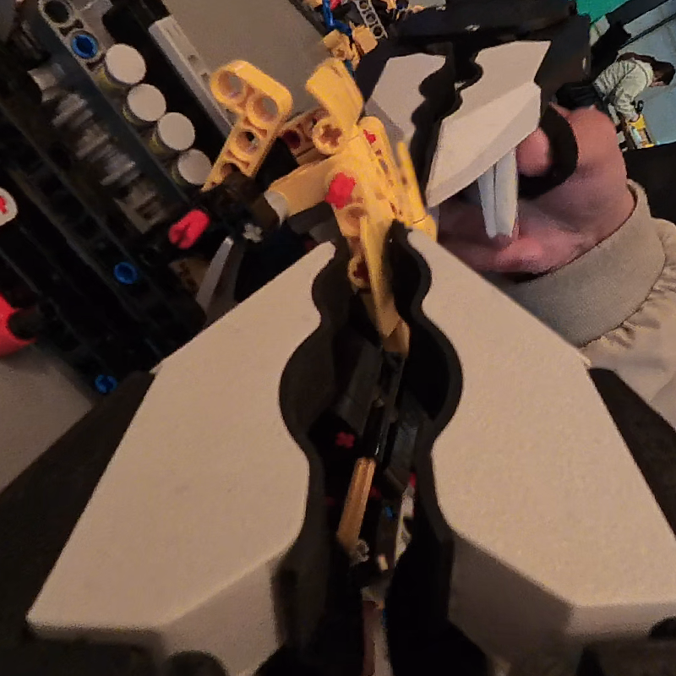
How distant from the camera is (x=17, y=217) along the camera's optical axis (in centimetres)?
13.5

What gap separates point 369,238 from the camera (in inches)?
5.29

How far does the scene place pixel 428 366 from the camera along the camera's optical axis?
4.11 inches

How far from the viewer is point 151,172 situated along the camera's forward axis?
14.6cm

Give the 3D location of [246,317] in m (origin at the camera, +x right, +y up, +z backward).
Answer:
(-0.014, 0.004, -0.107)

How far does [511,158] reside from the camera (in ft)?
0.735

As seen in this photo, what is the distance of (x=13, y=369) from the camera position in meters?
0.139

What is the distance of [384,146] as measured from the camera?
0.157 meters

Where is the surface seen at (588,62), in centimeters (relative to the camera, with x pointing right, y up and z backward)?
(9.2, 10.1, -23.5)

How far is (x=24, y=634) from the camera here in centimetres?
6.7

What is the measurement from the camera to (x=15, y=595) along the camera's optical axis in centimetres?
7.0
